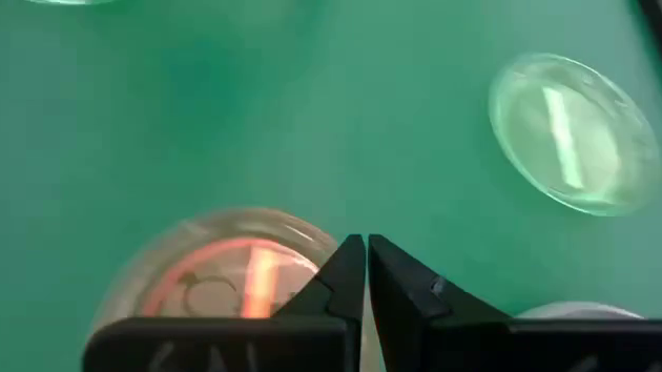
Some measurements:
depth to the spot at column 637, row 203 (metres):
0.291
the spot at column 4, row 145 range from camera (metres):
0.209
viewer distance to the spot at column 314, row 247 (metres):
0.225
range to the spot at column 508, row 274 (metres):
0.245
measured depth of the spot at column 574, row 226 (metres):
0.271
